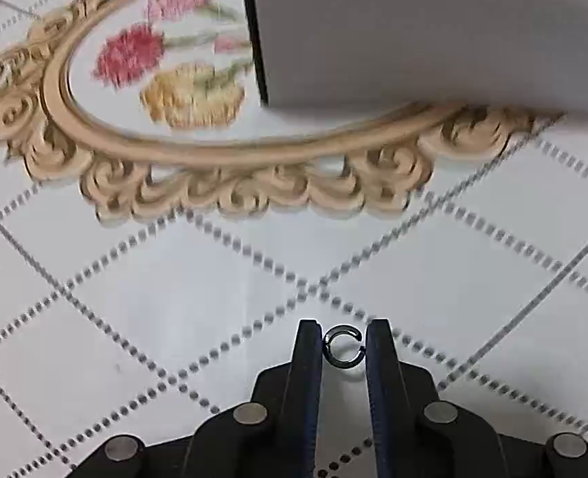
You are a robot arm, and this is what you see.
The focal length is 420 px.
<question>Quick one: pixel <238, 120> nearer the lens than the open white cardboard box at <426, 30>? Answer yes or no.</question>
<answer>No</answer>
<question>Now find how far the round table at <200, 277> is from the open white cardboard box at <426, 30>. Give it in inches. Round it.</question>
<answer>Approximately 5 in.</answer>
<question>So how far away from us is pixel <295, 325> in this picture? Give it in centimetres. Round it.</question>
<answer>Maybe 15 cm.</answer>
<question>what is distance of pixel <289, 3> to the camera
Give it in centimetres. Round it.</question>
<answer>13 cm.</answer>
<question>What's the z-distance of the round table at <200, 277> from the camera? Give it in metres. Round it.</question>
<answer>Depth: 0.16 m.</answer>
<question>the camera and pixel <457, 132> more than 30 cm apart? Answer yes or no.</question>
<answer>No</answer>
